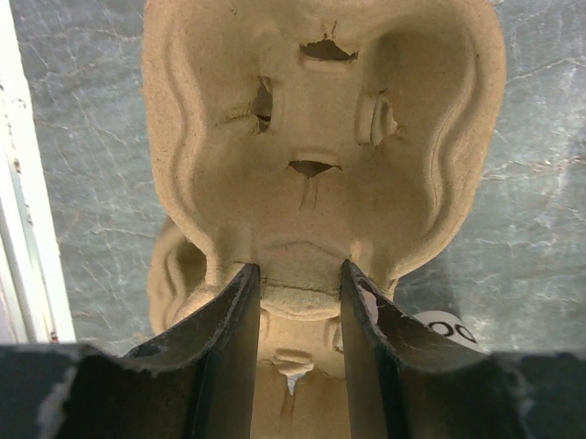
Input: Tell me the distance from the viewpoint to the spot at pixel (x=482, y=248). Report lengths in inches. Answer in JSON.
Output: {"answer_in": 10.9}
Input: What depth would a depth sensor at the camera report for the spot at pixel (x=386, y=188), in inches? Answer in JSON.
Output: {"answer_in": 5.9}
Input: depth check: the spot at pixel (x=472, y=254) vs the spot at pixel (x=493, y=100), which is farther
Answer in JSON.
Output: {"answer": "spot at pixel (x=472, y=254)"}
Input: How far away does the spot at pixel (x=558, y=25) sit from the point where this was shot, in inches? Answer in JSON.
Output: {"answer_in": 8.1}
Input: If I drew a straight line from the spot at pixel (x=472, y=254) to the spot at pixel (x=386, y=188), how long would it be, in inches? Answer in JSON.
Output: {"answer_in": 6.5}
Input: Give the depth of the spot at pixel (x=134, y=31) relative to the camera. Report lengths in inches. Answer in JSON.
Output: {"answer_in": 8.3}
